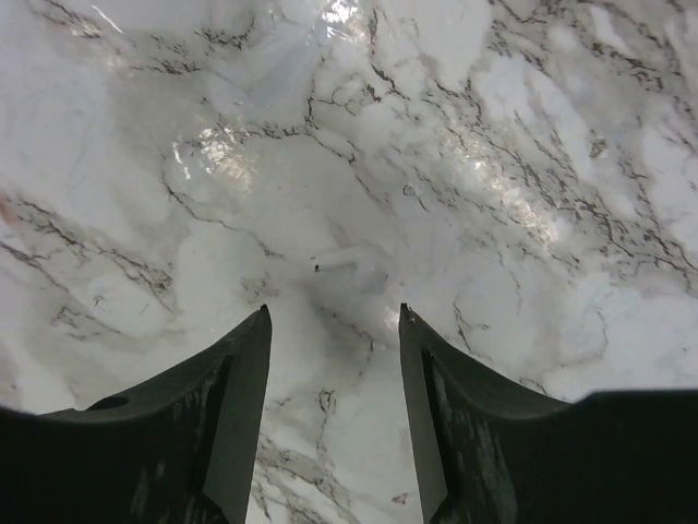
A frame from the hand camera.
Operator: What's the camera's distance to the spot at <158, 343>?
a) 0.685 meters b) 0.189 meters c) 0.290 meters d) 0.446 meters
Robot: b
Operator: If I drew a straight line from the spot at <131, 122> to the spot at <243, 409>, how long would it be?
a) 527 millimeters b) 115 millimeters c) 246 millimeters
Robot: b
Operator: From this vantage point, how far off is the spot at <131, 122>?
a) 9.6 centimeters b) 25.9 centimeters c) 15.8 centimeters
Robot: c
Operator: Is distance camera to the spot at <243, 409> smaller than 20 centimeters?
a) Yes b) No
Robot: a
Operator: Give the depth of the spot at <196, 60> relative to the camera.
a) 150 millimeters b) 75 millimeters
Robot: a
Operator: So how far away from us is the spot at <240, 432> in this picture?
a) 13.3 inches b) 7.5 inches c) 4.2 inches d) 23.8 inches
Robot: c
